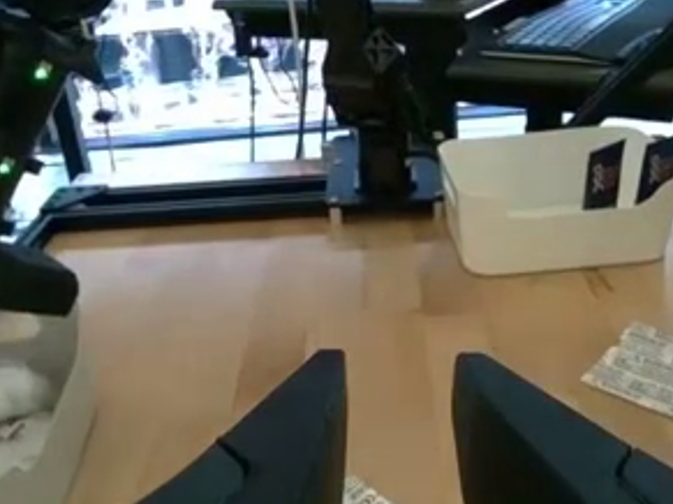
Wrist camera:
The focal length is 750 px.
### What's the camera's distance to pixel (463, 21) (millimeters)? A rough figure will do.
~1039 millimetres

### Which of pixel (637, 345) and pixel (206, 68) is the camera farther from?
pixel (206, 68)

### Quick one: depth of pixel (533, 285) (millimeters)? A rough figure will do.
~635 millimetres

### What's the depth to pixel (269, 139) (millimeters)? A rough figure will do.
~3247 millimetres

